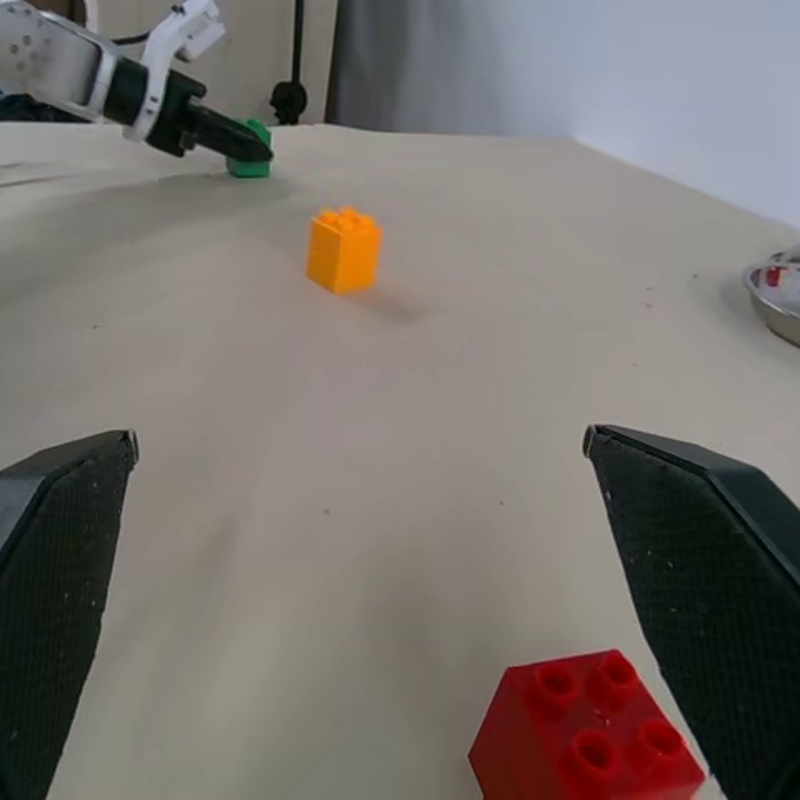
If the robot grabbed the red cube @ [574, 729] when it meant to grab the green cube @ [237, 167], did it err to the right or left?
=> right
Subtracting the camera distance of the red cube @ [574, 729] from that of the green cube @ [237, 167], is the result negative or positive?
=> positive
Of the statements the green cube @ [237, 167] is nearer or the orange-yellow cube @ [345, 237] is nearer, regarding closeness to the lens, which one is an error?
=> the green cube is nearer
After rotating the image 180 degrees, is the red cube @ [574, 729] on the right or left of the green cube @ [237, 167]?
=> left
